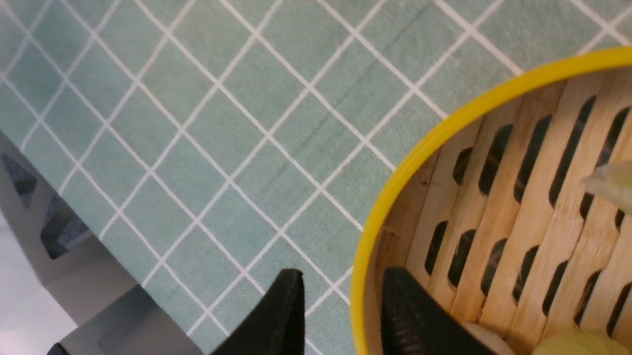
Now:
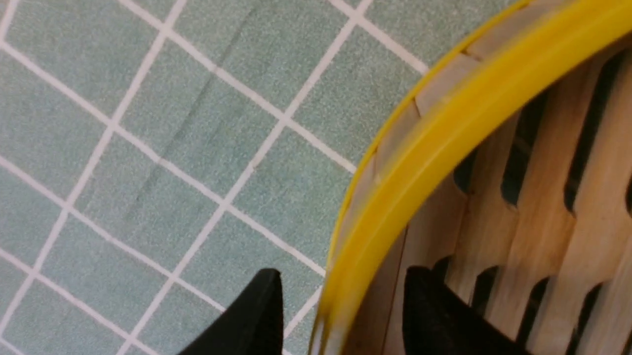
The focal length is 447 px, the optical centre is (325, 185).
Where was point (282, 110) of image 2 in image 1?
[364, 136]
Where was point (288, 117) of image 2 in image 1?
[367, 140]
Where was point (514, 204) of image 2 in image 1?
[486, 193]
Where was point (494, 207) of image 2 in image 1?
[473, 194]
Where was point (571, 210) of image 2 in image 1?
[519, 200]
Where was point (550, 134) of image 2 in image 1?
[506, 156]
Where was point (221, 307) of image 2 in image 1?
[306, 257]
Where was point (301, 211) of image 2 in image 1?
[365, 197]
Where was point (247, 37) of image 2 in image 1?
[351, 94]
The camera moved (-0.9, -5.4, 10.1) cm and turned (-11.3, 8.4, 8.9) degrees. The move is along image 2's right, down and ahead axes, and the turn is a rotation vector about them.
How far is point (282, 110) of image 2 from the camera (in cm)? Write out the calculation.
Match in image 1: (364, 136)
Lens distortion: small
Corrected for the turn = (364, 136) rotated by (11.3, -8.4, -8.9) degrees = (283, 43)
Shift in y = 43 - 110 = -67 px
Pixels from centre = 43 - 185 = -142 px
Depth = (focal length * move down - pixels from centre * move ahead) / shift = (447 * (-5.4) - (-142) * 10.1) / (-67) = (-2413.8 - (-1434.2)) / (-67) = -979.6 / (-67) = 14.6 cm
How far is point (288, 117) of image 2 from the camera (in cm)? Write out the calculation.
Match in image 1: (367, 140)
Lens distortion: small
Corrected for the turn = (367, 140) rotated by (11.3, -8.4, -8.9) degrees = (287, 47)
Shift in y = 47 - 117 = -70 px
Pixels from centre = 47 - 185 = -138 px
Depth = (focal length * move down - pixels from centre * move ahead) / shift = (447 * (-5.4) - (-138) * 10.1) / (-70) = (-2413.8 - (-1393.8)) / (-70) = -1020 / (-70) = 14.6 cm
